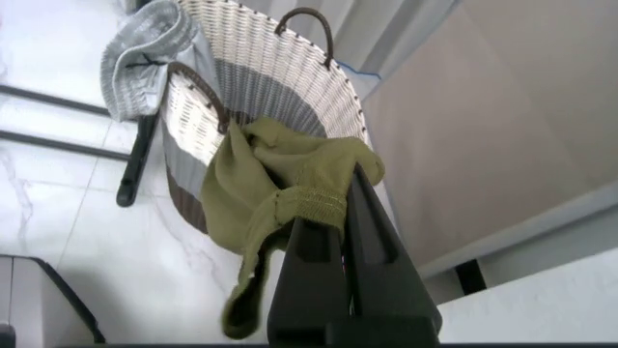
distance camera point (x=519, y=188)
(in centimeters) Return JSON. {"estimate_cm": 79.6}
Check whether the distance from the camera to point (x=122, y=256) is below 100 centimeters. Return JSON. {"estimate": true}
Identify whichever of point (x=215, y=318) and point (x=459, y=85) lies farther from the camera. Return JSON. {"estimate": "point (x=459, y=85)"}
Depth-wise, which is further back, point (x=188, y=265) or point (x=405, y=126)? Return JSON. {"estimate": "point (x=405, y=126)"}
